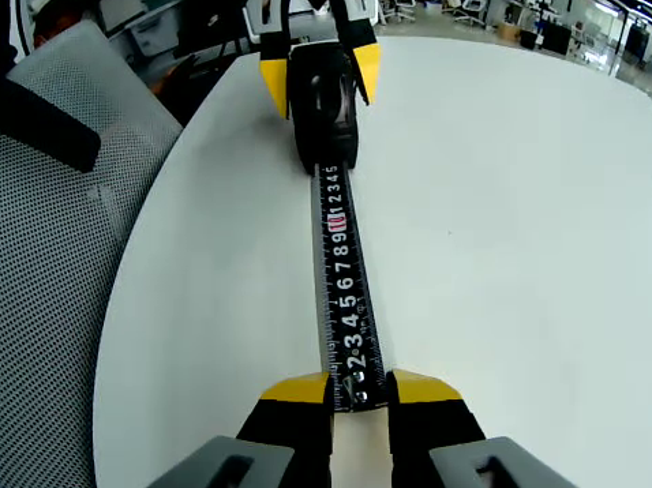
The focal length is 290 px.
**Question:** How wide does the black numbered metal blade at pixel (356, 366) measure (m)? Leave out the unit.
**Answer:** 0.024

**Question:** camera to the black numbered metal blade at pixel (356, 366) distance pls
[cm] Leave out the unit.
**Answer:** 12.0

